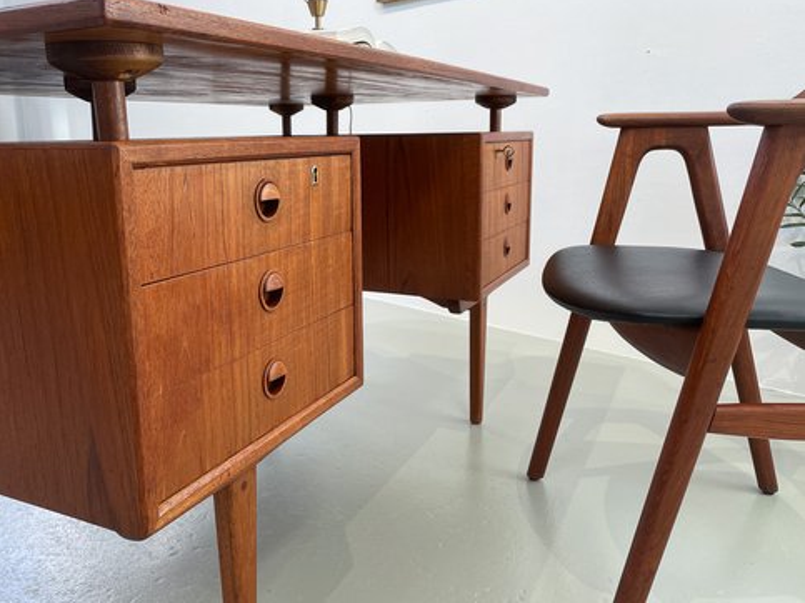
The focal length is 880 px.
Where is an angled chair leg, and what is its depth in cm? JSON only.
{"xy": [559, 393], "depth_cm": 169.3}
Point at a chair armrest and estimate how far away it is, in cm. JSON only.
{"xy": [667, 120], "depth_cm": 163.3}
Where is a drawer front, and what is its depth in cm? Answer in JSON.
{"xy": [234, 210], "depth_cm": 112.7}
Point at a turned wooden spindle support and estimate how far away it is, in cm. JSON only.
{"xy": [105, 74], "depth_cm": 102.9}
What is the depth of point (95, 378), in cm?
104.7
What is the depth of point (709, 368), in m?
1.208
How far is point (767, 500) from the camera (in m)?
1.678
